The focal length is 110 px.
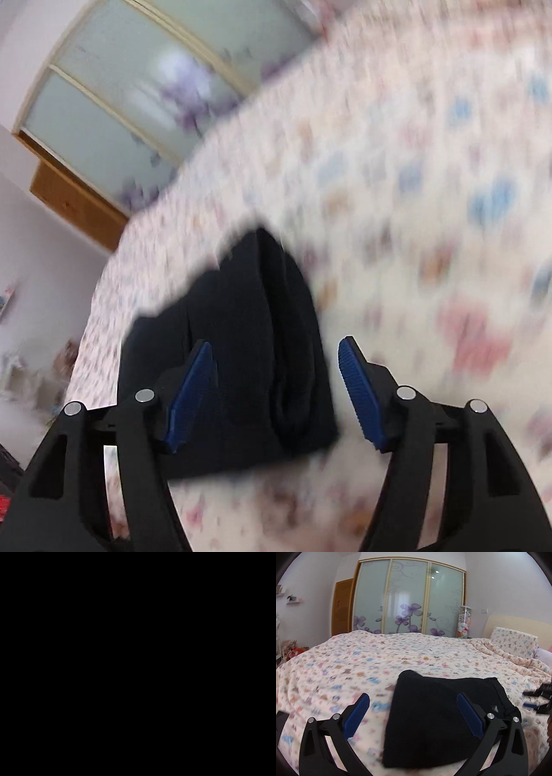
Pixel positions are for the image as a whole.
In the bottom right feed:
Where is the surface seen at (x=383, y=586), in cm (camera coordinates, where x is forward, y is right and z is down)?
(171.1, -65.3, -165.0)

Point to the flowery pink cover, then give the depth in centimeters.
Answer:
(348, 662), 42.9 centimeters

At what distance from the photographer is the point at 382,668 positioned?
414 millimetres

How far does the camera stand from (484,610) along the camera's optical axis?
54.61 inches

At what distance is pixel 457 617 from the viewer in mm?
2093

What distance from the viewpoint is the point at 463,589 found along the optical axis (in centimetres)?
181.4

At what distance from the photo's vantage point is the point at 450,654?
2.267ft

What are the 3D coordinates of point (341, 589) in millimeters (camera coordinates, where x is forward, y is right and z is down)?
(1958, -2134, -2206)

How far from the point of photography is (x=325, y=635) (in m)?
2.186

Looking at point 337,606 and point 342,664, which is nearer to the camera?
point 342,664

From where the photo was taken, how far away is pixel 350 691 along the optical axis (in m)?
0.254

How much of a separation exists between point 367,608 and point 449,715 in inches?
94.21

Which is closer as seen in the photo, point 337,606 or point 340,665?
point 340,665

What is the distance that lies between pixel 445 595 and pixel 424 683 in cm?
234.3

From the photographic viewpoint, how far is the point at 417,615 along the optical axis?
6.664 feet

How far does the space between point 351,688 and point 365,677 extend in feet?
0.255

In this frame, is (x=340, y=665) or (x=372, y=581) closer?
(x=340, y=665)

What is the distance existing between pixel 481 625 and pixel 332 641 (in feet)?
6.946
